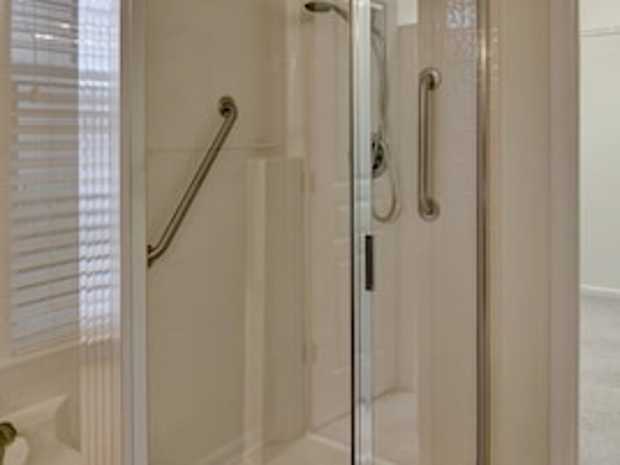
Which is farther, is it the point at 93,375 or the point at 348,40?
the point at 348,40

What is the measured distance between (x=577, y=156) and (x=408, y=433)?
1.06 meters

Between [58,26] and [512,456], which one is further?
[512,456]

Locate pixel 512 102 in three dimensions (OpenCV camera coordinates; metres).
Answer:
(0.70, -0.45, 1.98)

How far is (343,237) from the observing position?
1765mm

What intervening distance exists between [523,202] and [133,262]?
1.49 meters

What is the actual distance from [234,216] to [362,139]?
20.4 inches

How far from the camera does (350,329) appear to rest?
169 cm

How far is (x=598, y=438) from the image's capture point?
273 centimetres

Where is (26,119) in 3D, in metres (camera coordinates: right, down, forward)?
(-0.60, -0.25, 1.28)

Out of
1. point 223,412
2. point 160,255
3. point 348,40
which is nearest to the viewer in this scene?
point 160,255

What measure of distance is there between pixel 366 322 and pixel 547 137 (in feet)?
2.84

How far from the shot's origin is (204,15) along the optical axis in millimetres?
1643

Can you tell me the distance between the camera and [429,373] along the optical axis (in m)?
2.16

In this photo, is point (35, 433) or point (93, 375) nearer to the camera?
point (93, 375)

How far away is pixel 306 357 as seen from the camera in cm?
203

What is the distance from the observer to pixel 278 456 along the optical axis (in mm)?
2079

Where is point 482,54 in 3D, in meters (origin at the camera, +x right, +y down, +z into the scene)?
(0.61, -0.63, 2.00)

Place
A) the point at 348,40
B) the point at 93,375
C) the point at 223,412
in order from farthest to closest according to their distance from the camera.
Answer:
the point at 223,412, the point at 348,40, the point at 93,375

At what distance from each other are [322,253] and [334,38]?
0.67 m

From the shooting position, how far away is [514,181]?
6.66 feet

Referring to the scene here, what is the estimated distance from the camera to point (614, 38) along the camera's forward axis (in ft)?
14.1

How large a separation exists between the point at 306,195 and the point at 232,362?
1.87ft
